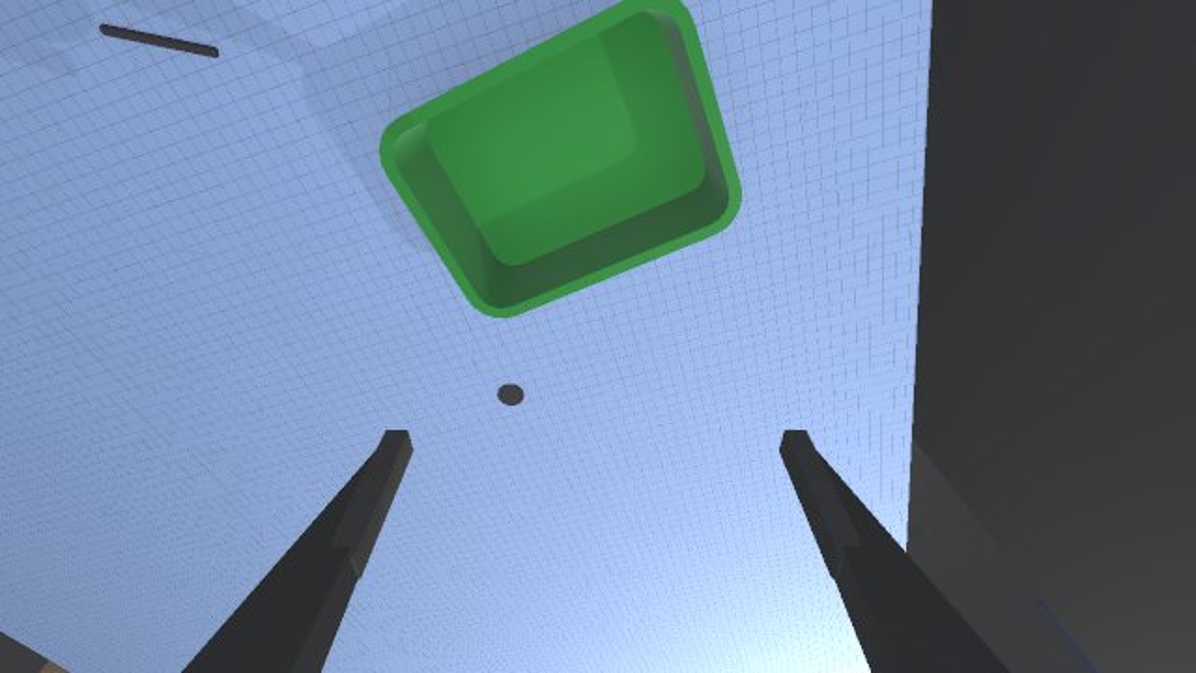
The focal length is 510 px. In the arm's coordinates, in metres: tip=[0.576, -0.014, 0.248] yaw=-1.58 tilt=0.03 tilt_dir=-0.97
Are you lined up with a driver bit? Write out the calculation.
Driver bit: pixel (159, 40)
Going straight down, the gripper lands at: (589, 205)
Error right in the image ≈ -0.215 m
Error up in the image ≈ 0.087 m
Image right, in the arm's axes = (cos(yaw), sin(yaw)) = (cos(-1.58), sin(-1.58)) = (-0.009, -1.000)
Image up, in the arm's axes = (-sin(yaw), cos(yaw)) = (1.000, -0.009)
Move = error right × image right + error up × image up = -0.215 × (-0.009, -1.000) + 0.087 × (1.000, -0.009) = (0.089, 0.214) m
Goal = tip + move = (0.576, -0.014) + (0.089, 0.214) = (0.665, 0.200) m
Distance to move = √(0.089² + 0.214²) = 0.232 m
Lined up (within 0.02 m)? 0.232 ≥ 0.02, so no
